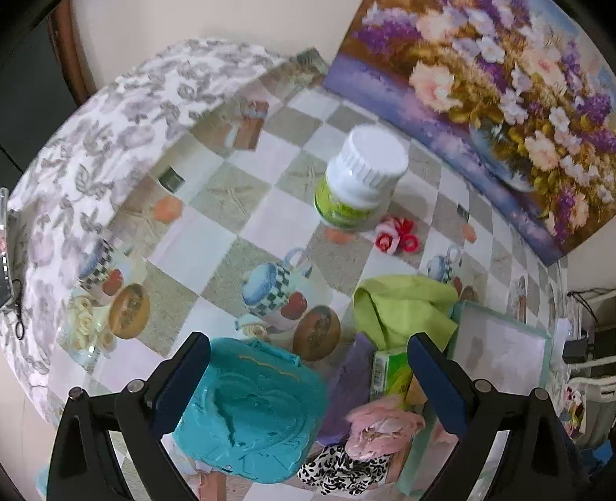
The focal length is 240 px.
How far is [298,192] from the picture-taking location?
25.4cm

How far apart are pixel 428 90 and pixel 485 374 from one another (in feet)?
1.327

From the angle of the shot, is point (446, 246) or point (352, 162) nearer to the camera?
point (352, 162)

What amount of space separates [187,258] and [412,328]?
0.699 feet

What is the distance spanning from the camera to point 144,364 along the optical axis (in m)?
0.162

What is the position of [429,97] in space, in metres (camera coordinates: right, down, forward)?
(0.178, -0.230, 0.276)

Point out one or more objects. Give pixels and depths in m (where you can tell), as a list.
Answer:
- lime green cloth [399, 307]: 0.206 m
- teal plastic container [249, 410]: 0.102 m
- white-capped bottle [360, 176]: 0.167 m
- green carton [391, 374]: 0.171 m
- flower painting [486, 93]
- leopard-print cloth [340, 469]: 0.141 m

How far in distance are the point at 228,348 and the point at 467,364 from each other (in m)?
0.275

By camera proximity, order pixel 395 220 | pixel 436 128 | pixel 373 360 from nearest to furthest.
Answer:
pixel 373 360 < pixel 395 220 < pixel 436 128

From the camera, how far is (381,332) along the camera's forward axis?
204 mm

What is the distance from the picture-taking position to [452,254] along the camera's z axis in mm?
274

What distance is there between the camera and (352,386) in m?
0.176

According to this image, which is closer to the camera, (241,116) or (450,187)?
(241,116)

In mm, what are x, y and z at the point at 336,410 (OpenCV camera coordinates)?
(23, 126, 161)

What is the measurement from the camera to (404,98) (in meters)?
0.296

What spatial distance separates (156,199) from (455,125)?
16.06 inches

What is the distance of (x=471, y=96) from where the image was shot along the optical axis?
0.788 ft

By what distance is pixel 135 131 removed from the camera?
0.790 feet
